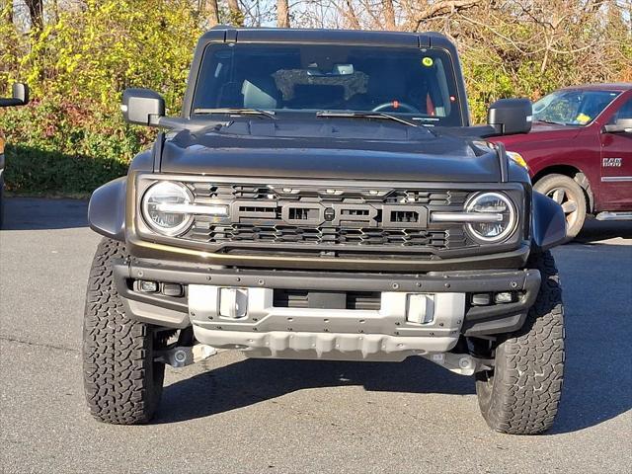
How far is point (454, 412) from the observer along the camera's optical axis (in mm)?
5191

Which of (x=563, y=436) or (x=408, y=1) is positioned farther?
(x=408, y=1)

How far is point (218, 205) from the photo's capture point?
414 centimetres

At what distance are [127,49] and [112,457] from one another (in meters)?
13.1

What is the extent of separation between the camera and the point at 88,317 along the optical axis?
15.0 ft

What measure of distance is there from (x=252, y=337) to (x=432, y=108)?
209 centimetres

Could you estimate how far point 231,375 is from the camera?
5.75 m

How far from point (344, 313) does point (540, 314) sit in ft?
3.24

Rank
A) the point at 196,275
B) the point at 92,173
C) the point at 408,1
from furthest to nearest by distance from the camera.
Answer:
the point at 408,1, the point at 92,173, the point at 196,275

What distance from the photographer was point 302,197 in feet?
13.6

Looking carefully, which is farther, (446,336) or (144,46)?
(144,46)

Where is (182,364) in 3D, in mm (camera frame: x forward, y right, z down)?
(4746, -610, 583)

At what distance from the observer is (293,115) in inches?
216

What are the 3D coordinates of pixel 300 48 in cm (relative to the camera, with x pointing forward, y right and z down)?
(592, -9, -107)

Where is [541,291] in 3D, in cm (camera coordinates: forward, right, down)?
(462, 100, 24)

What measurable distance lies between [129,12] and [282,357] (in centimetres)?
1333

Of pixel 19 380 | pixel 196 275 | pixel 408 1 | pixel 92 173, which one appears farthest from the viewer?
pixel 408 1

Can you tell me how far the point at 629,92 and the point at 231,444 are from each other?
27.6 ft

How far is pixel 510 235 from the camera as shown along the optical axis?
13.9ft

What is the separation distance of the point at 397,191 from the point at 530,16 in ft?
50.4

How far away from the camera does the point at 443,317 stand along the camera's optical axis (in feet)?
13.6

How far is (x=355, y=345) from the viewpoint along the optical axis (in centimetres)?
425

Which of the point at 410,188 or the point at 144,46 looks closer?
the point at 410,188
